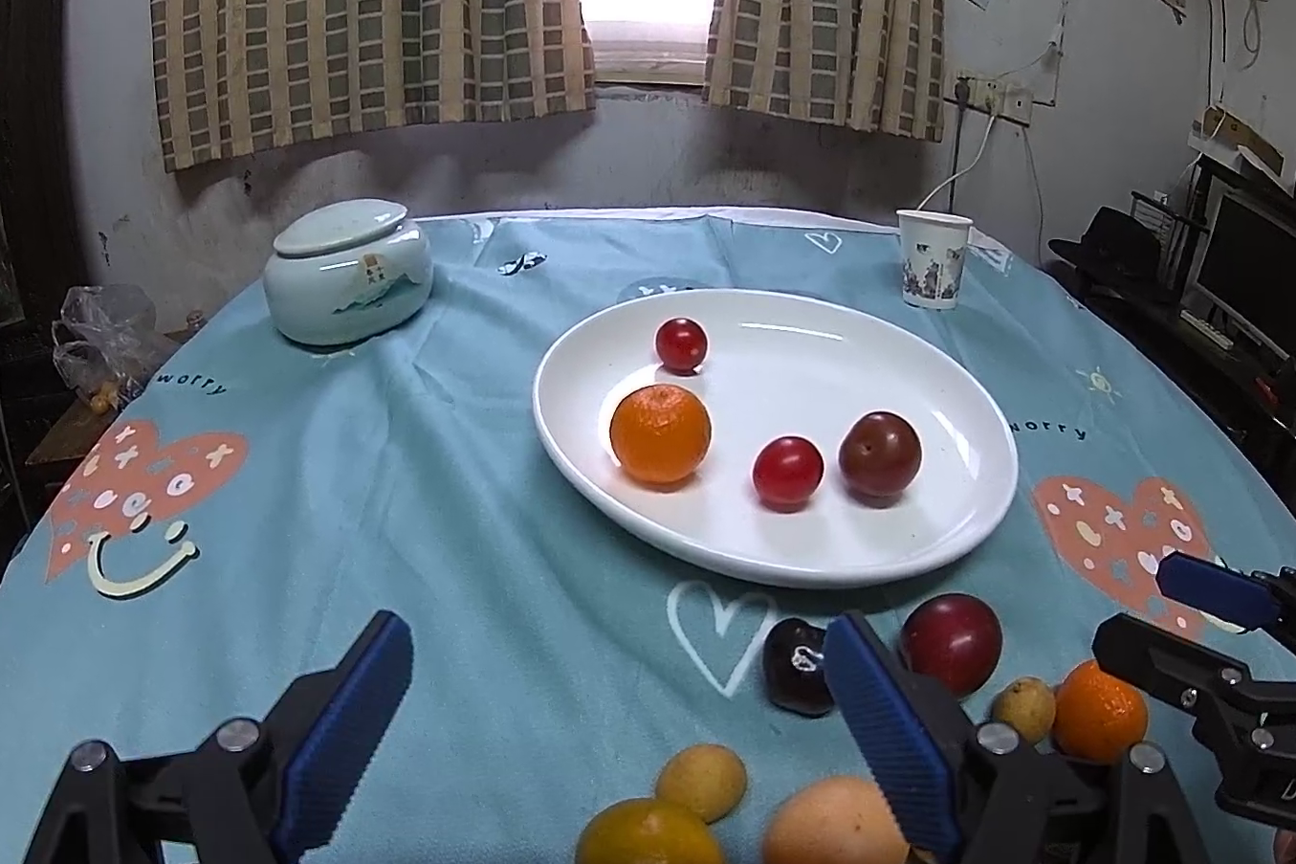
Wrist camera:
After a horizontal flip of the image, would the orange fruit at (661,425) sit on the left side of the paper cup?
=> no
To wedge a folded napkin into the gap between the paper cup and the orange fruit at (661,425), which side of the orange fruit at (661,425) should it go against, from the camera's view: left or right?
=> right
With y measured upward from the image's bottom edge, is the y of the orange fruit at (661,425) greater than the y of the paper cup?
=> no
